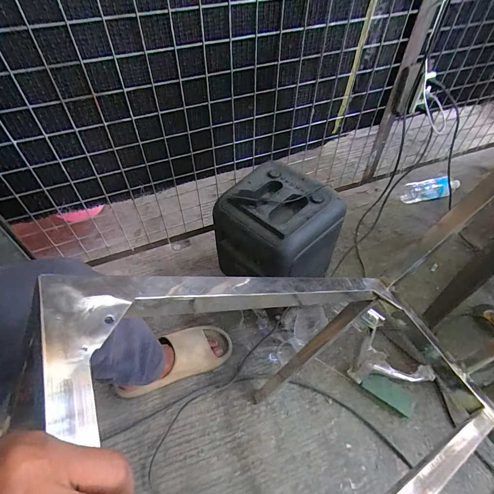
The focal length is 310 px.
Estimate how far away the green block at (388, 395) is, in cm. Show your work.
Endpoints: (364, 378), (414, 411)
Physical span ≈ 14.6 cm
Apparent span = √((414 − 364)² + (411 − 378)²) = 60 px
Distance from the camera = focal length × physical span ÷ apparent span = 310 × 14.6 ÷ 60 = 75.4 cm
